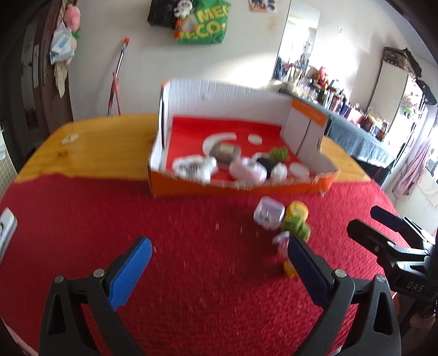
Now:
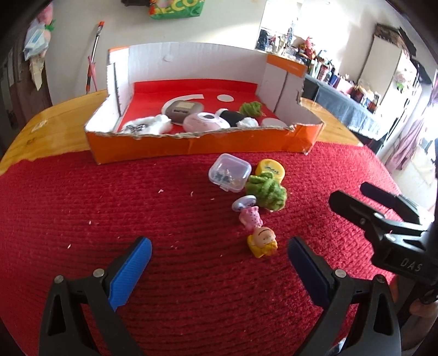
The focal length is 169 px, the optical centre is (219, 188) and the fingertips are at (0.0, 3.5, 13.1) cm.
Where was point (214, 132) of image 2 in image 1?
[260, 184]
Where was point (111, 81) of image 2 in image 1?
[160, 117]
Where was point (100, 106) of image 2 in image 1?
[155, 142]
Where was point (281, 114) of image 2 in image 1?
[303, 157]
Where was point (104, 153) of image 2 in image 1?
[164, 190]
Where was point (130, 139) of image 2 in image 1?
[196, 185]
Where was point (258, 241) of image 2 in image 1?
[291, 266]
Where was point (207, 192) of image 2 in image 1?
[252, 228]
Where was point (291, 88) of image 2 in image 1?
[313, 135]
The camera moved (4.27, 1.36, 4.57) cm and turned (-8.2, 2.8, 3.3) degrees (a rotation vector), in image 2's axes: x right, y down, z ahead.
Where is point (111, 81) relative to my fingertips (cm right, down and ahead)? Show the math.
In image 1: (160, 117)
Lens distortion: too large to triangulate
Depth ≈ 16.1 cm
Right of the camera ≈ -14.9 cm
Down from the camera ≈ -14.7 cm
Offset = (right, down, depth) - fingertips = (-14.9, -14.7, 16.1) - (0.0, 3.5, 13.1) = (-14.9, -18.2, 3.0) cm
Would the fingertips close on that exact spot? no
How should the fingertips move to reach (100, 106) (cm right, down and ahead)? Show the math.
In image 1: (155, 142)
Lens distortion: too large to triangulate
Depth ≈ 14.2 cm
Right of the camera ≈ -13.8 cm
Down from the camera ≈ -9.5 cm
Offset = (right, down, depth) - fingertips = (-13.8, -9.5, 14.2) - (0.0, 3.5, 13.1) = (-13.8, -13.0, 1.1) cm
Would the fingertips close on that exact spot? no
